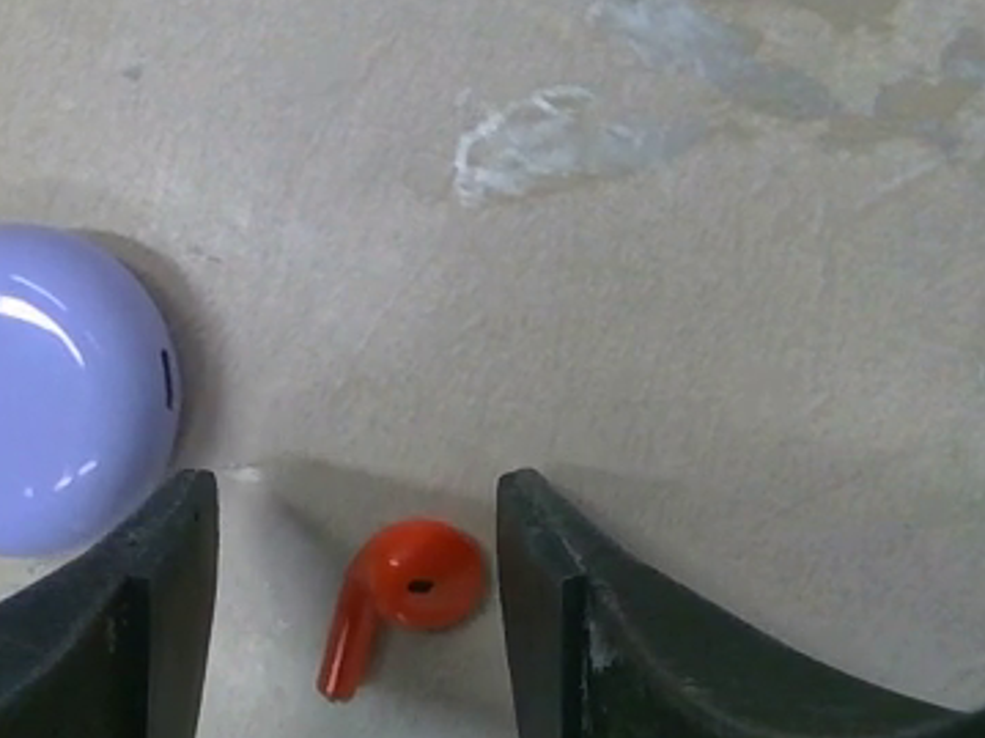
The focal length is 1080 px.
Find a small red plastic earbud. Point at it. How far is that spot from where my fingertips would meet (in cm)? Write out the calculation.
Where the fingertips would meet: pixel (358, 496), depth ≈ 15.0 cm
Small red plastic earbud: pixel (418, 574), depth ≈ 15.3 cm
Ahead = object depth - fingertip depth = 15.3 - 15.0 = 0.3 cm
Right of the fingertips ≈ 0.8 cm
Down from the fingertips ≈ 1.1 cm
Distance = √(ahead² + right² + down²) = √(0.3² + 0.8² + 1.1²) = 1.4 cm
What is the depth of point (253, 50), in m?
0.16
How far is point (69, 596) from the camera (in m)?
0.10
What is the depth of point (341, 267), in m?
0.16
